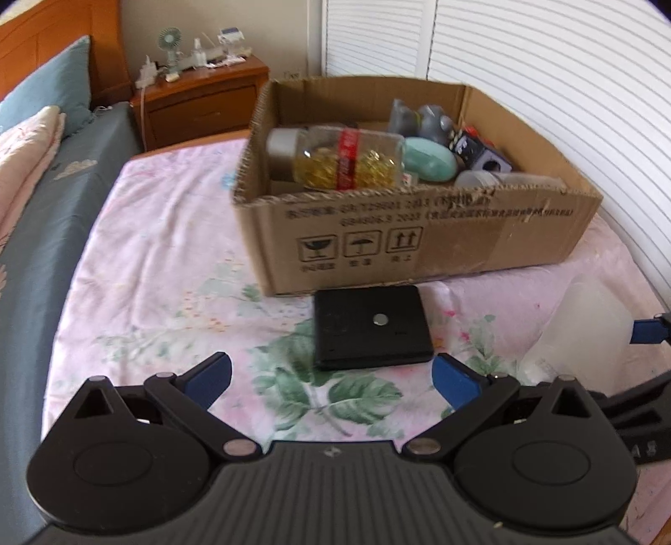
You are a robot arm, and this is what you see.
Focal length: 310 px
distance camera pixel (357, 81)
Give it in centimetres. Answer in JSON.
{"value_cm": 30.7}
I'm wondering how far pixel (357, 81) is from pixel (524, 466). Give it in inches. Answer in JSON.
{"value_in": 14.7}
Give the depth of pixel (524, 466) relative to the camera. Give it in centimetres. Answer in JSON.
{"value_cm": 4.7}
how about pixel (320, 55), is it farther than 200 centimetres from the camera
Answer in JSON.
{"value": false}
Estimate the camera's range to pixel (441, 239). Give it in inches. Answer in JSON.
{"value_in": 6.9}
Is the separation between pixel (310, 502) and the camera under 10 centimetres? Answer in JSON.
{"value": true}
